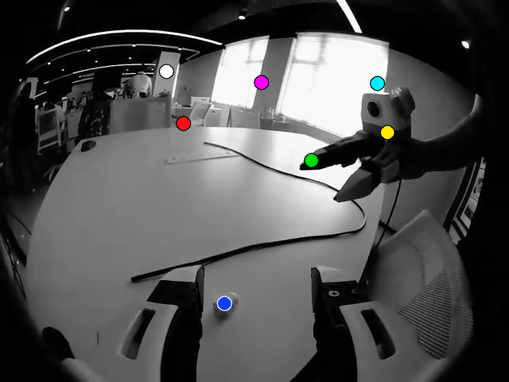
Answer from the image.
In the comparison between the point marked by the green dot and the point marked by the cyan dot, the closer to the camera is the point marked by the green dot.
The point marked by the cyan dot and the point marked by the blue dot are 9.5 feet apart.
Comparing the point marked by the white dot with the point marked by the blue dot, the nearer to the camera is the point marked by the blue dot.
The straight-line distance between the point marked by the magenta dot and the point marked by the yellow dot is 12.4 feet.
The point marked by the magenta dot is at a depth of 10.3 feet.
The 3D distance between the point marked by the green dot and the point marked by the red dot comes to 8.7 feet.
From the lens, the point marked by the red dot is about 7.6 feet away.
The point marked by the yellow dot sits 0.5 feet from the camera.
